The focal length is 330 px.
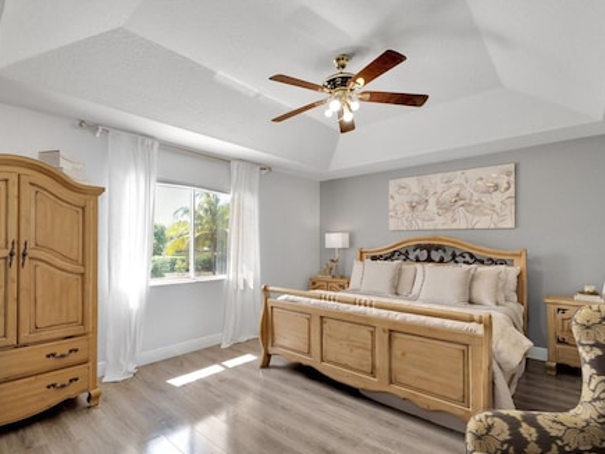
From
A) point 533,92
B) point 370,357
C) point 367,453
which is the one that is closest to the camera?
point 367,453

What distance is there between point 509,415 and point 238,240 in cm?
328

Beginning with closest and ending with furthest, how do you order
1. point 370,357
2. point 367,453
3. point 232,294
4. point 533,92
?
point 367,453
point 370,357
point 533,92
point 232,294

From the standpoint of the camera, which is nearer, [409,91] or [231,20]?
[231,20]

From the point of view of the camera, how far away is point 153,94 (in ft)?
8.72

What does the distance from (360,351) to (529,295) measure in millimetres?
2366

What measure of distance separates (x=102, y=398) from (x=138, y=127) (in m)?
2.40

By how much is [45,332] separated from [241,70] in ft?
8.16

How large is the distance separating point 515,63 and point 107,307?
4.00 m

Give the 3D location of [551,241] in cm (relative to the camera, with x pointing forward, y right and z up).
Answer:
(388, 260, -18)

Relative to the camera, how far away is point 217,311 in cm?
405

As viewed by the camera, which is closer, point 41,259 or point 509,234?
point 41,259

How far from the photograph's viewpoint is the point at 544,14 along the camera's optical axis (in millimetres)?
2167

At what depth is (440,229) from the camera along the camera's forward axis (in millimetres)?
4436

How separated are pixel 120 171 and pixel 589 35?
3.58 m

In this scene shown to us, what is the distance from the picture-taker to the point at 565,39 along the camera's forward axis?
2.34 metres

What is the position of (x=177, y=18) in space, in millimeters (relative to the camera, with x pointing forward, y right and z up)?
(2147, -837, 1349)

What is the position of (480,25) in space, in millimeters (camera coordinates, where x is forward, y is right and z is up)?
(2417, 1140, 1312)

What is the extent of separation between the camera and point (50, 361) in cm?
207

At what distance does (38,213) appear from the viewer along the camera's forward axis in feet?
6.78

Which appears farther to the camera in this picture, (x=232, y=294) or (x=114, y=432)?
(x=232, y=294)

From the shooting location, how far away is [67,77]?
2.23m

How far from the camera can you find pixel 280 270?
16.3 ft
